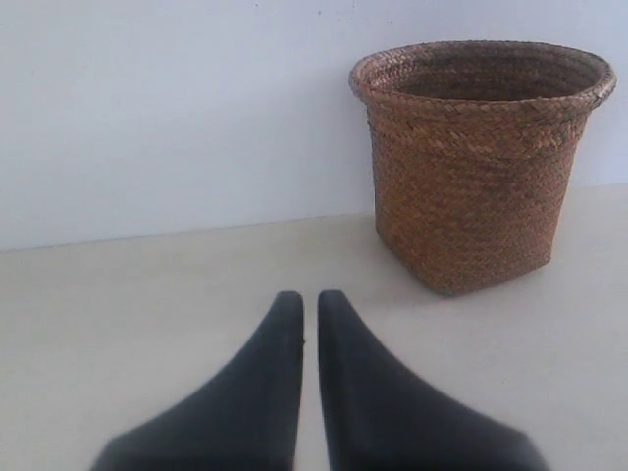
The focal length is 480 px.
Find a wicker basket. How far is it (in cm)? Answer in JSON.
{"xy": [476, 122], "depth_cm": 41.3}
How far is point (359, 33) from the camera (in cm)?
58.7
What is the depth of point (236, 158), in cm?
64.4
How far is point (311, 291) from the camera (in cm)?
56.2
